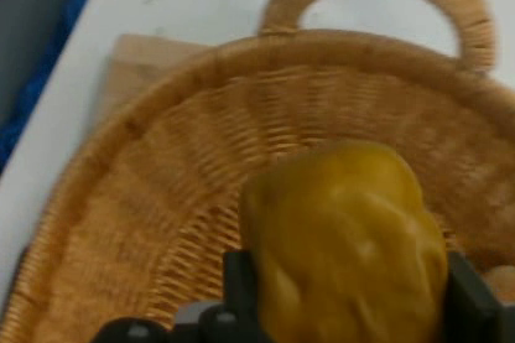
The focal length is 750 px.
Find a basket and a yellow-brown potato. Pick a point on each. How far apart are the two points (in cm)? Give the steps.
Basket: pixel (131, 228), depth ≈ 37.8 cm
Yellow-brown potato: pixel (349, 265), depth ≈ 15.7 cm
Offset in the image plane ≈ 7.3 cm
Depth offset = 37.8 - 15.7 = 22.1 cm
Distance = sqrt(offset in the image plane^2 + depth offset^2) = sqrt(7.3^2 + 22.1^2) = 23.3 cm
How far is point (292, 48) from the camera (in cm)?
36.2
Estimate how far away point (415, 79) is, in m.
0.371
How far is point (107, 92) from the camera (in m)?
0.438
